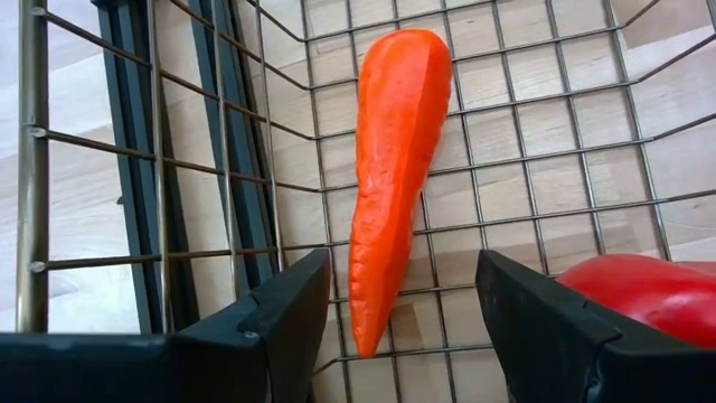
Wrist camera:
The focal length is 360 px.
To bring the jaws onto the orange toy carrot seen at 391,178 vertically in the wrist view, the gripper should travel 1.7 centimeters up.
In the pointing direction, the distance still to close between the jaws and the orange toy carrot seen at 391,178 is 3.8 centimeters.
